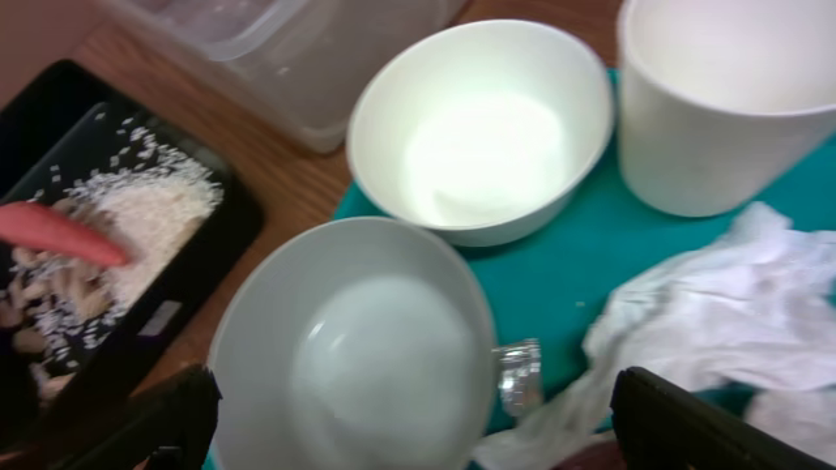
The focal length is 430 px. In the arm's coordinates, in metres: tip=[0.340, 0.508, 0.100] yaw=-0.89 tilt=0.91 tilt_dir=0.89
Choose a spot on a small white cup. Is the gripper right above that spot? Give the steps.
Small white cup: pixel (480, 128)
Going straight down, the gripper lands at: (470, 409)
Error right in the image ≈ 0.011 m
Error up in the image ≈ 0.148 m
Image right, in the arm's axes = (cos(yaw), sin(yaw)) = (cos(-0.89), sin(-0.89)) = (0.629, -0.777)
Image up, in the arm's axes = (-sin(yaw), cos(yaw)) = (0.777, 0.629)
Move = error right × image right + error up × image up = 0.011 × (0.629, -0.777) + 0.148 × (0.777, 0.629) = (0.122, 0.085) m
New position = tip + move = (0.340, 0.508) + (0.122, 0.085) = (0.462, 0.593) m
Distance to move = √(0.122² + 0.085²) = 0.149 m
Lined up (within 0.02 m)? 0.149 ≥ 0.02, so no
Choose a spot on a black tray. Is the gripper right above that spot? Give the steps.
Black tray: pixel (65, 118)
Going straight down, the gripper lands at: (470, 409)
Error right in the image ≈ -0.344 m
Error up in the image ≈ 0.239 m
Image right, in the arm's axes = (cos(yaw), sin(yaw)) = (cos(-0.89), sin(-0.89)) = (0.629, -0.777)
Image up, in the arm's axes = (-sin(yaw), cos(yaw)) = (0.777, 0.629)
Move = error right × image right + error up × image up = -0.344 × (0.629, -0.777) + 0.239 × (0.777, 0.629) = (-0.031, 0.418) m
New position = tip + move = (0.340, 0.508) + (-0.031, 0.418) = (0.309, 0.926) m
Distance to move = √((-0.031)² + 0.418²) = 0.419 m
Lined up (within 0.02 m)? 0.419 ≥ 0.02, so no
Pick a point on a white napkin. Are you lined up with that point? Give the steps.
White napkin: pixel (721, 319)
Going straight down, the gripper lands at: (470, 409)
Error right in the image ≈ 0.090 m
Error up in the image ≈ 0.026 m
Image right, in the arm's axes = (cos(yaw), sin(yaw)) = (cos(-0.89), sin(-0.89)) = (0.629, -0.777)
Image up, in the arm's axes = (-sin(yaw), cos(yaw)) = (0.777, 0.629)
Move = error right × image right + error up × image up = 0.090 × (0.629, -0.777) + 0.026 × (0.777, 0.629) = (0.077, -0.054) m
New position = tip + move = (0.340, 0.508) + (0.077, -0.054) = (0.417, 0.454) m
Distance to move = √(0.077² + (-0.054)²) = 0.094 m
Lined up (within 0.02 m)? 0.094 ≥ 0.02, so no
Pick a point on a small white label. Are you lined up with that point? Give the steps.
Small white label: pixel (163, 313)
Going straight down, the gripper lands at: (470, 409)
Error right in the image ≈ -0.165 m
Error up in the image ≈ 0.049 m
Image right, in the arm's axes = (cos(yaw), sin(yaw)) = (cos(-0.89), sin(-0.89)) = (0.629, -0.777)
Image up, in the arm's axes = (-sin(yaw), cos(yaw)) = (0.777, 0.629)
Move = error right × image right + error up × image up = -0.165 × (0.629, -0.777) + 0.049 × (0.777, 0.629) = (-0.066, 0.159) m
New position = tip + move = (0.340, 0.508) + (-0.066, 0.159) = (0.274, 0.667) m
Distance to move = √((-0.066)² + 0.159²) = 0.172 m
Lined up (within 0.02 m)? 0.172 ≥ 0.02, so no
